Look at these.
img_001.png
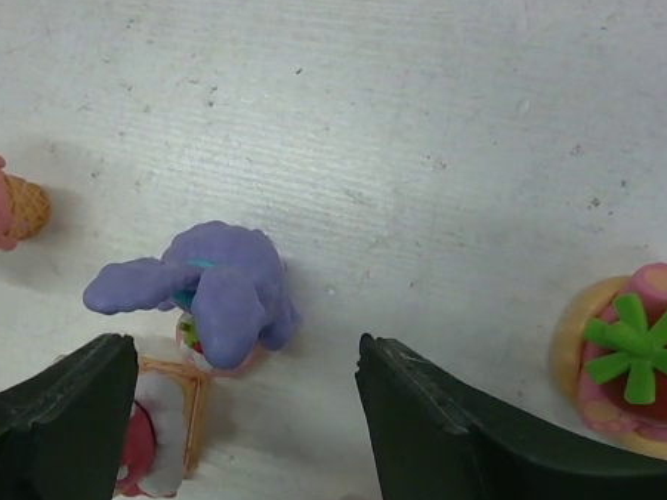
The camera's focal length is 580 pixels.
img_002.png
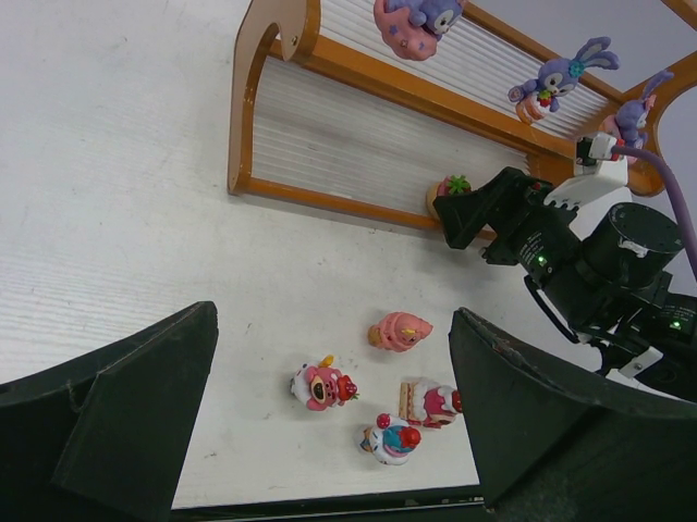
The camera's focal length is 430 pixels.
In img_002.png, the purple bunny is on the right.
